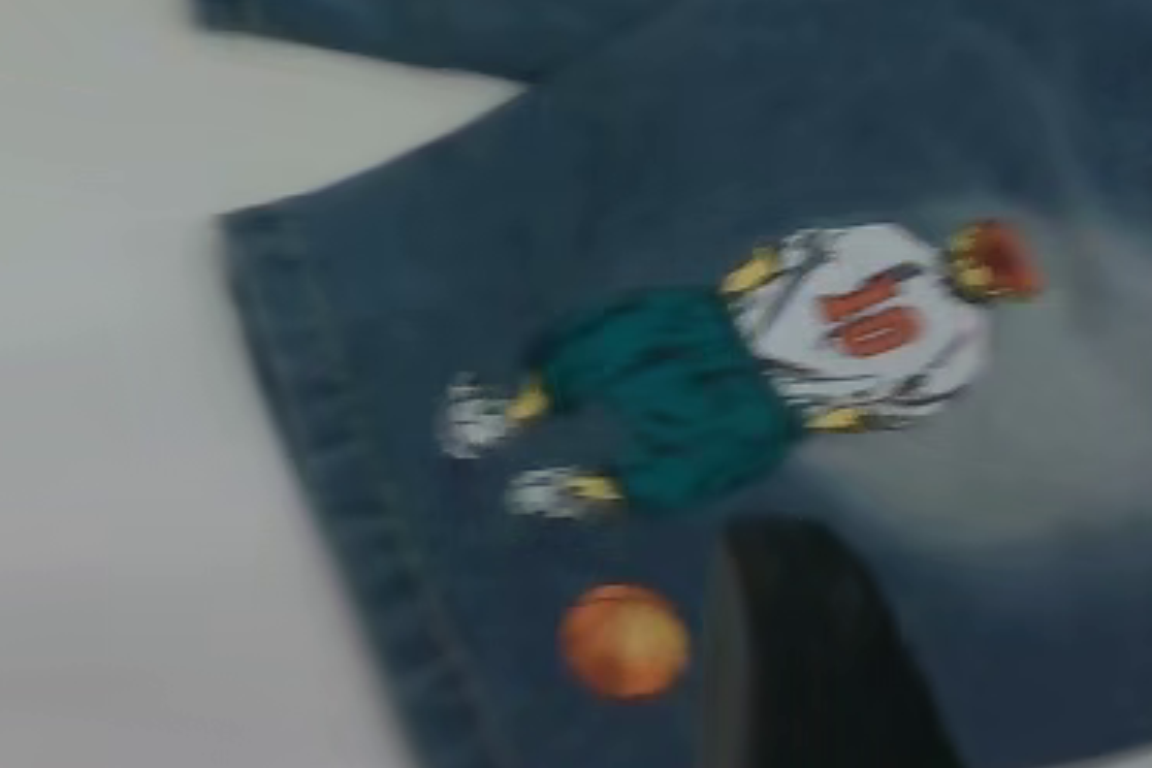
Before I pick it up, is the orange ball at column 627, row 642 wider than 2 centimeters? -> Yes.
